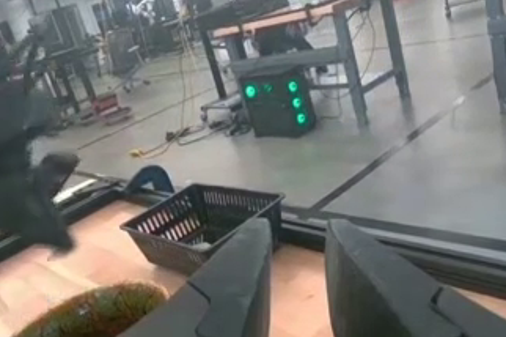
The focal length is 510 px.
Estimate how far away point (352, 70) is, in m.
3.677
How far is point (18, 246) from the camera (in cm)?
73.5
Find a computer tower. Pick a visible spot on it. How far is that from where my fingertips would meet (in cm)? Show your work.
Where the fingertips would meet: at (294, 248), depth ≈ 10.9 cm
Computer tower: at (274, 88), depth ≈ 383.0 cm
Forward = object depth - fingertip depth = 383.0 - 10.9 = 372.1 cm
Right of the fingertips ≈ 21.0 cm
Down from the fingertips ≈ -56.9 cm
Straight-line distance = √(forward² + right² + down²) = √(372.1² + 21.0² + (-56.9)²) = 377.0 cm
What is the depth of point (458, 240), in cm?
200.8
